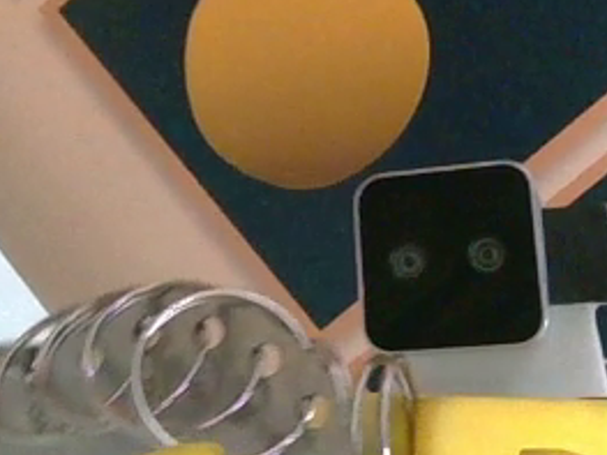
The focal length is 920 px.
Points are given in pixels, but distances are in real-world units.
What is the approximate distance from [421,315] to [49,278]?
21.36 inches

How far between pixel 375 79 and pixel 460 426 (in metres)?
0.534

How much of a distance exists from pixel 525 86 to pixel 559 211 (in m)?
0.429

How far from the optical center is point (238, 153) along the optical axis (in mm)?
666

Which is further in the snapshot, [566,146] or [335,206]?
[335,206]

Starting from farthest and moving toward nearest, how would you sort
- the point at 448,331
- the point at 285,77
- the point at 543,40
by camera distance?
the point at 285,77
the point at 543,40
the point at 448,331

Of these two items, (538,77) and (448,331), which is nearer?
(448,331)

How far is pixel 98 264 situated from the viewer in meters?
0.697

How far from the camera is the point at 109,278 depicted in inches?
27.39

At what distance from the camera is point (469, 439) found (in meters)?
0.121

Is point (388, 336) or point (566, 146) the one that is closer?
point (388, 336)

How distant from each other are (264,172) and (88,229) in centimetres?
14.2

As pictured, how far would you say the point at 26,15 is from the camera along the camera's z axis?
0.689 m

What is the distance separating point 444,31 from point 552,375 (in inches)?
18.16

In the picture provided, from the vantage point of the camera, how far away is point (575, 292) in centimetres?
20.2

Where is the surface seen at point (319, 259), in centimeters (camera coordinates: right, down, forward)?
(1.2, 2.2, 66.2)

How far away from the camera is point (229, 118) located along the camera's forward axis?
0.664 metres

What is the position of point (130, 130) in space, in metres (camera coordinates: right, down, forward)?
(-0.127, -0.072, 0.681)

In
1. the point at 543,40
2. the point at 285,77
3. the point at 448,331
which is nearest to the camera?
the point at 448,331

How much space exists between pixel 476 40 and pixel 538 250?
0.443 metres

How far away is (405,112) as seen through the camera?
0.637m

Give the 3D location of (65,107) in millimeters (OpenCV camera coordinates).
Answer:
(-177, -91, 690)

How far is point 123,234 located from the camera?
69.0 cm
